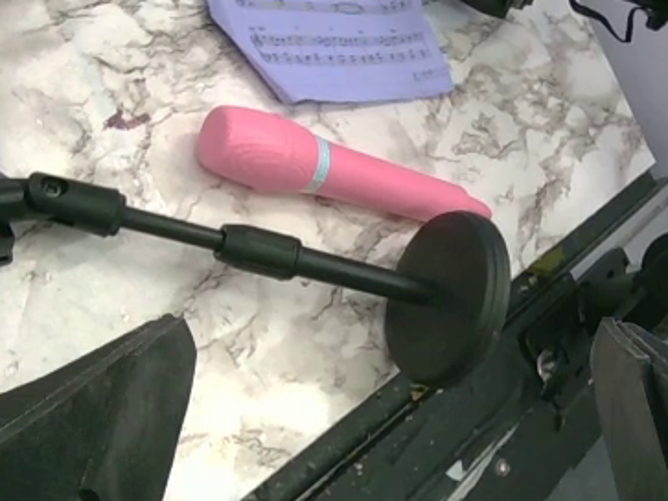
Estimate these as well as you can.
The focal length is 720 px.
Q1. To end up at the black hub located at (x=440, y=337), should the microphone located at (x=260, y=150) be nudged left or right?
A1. Right.

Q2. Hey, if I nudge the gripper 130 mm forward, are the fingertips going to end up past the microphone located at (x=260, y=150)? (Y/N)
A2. N.

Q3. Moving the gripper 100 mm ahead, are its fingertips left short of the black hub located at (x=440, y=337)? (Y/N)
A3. Y.

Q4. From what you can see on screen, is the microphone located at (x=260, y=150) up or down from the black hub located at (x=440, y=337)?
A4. Up.

